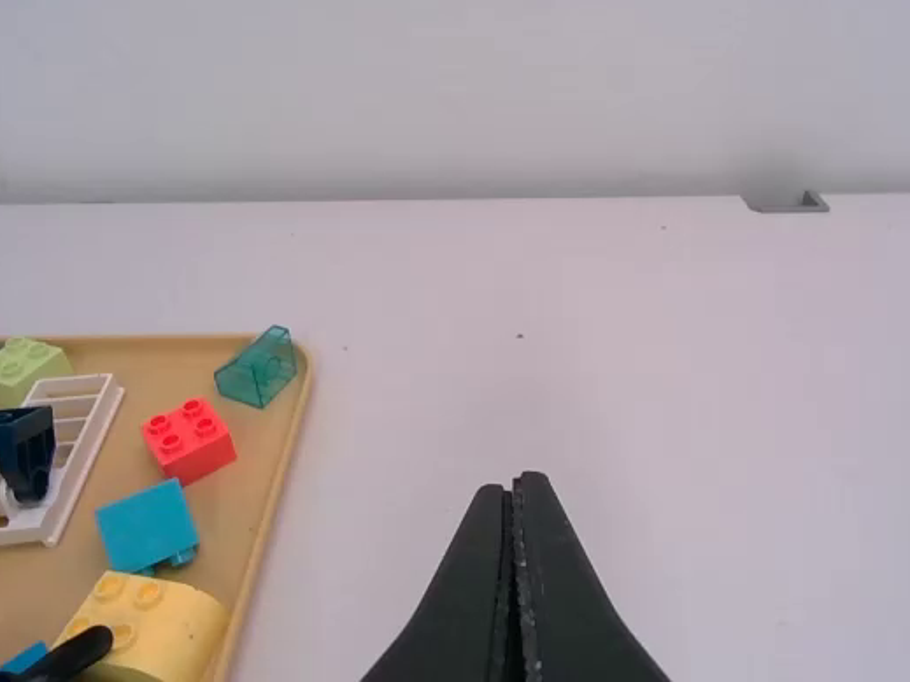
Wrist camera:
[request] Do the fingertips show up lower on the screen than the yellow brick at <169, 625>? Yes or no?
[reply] no
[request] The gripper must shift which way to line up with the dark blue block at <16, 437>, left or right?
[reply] left
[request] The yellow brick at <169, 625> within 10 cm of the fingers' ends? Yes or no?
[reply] no
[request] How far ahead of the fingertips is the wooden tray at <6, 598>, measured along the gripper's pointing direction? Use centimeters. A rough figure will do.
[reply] approximately 12 cm
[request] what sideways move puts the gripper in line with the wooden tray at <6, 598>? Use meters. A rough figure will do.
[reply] left by 0.20 m
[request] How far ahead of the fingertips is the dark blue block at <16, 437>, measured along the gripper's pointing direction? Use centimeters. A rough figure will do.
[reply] approximately 15 cm
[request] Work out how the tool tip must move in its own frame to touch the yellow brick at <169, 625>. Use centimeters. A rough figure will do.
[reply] left by 12 cm / down by 15 cm / forward by 9 cm
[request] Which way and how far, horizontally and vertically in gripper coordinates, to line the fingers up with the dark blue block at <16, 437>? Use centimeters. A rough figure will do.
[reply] left by 21 cm / down by 11 cm
